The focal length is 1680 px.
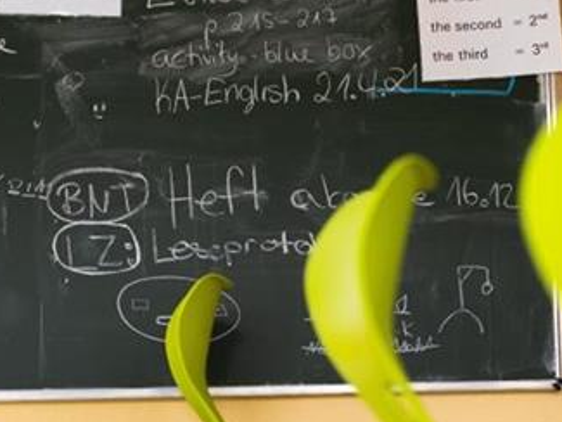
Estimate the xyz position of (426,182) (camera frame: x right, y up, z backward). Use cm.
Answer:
(16, 3, -183)

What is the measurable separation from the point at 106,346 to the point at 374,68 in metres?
1.02

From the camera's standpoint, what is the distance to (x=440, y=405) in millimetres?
4408

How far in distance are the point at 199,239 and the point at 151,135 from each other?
30cm

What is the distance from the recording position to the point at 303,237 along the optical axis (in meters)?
4.39

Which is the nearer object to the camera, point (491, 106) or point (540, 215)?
point (540, 215)

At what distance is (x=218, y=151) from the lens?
4390 millimetres

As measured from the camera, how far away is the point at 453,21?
14.8 ft

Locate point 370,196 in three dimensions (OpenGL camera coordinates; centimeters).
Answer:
(10, 2, -189)

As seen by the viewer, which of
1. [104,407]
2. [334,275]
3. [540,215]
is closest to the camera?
[540,215]

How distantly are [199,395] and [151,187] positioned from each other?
0.64m

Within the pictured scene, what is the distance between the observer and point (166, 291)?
14.2ft

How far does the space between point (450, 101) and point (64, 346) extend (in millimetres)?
1201

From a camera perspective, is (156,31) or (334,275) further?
(156,31)

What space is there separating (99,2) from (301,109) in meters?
0.60

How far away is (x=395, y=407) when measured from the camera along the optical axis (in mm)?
1859

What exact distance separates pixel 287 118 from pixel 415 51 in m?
0.39

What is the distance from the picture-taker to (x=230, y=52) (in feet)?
14.5

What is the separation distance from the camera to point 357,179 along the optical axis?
14.6 ft

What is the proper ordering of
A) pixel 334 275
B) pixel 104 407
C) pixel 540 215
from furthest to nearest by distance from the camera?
pixel 104 407
pixel 334 275
pixel 540 215

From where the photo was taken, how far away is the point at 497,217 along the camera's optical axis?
445 cm

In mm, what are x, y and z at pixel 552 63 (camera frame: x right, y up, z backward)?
(717, 390, -4529)
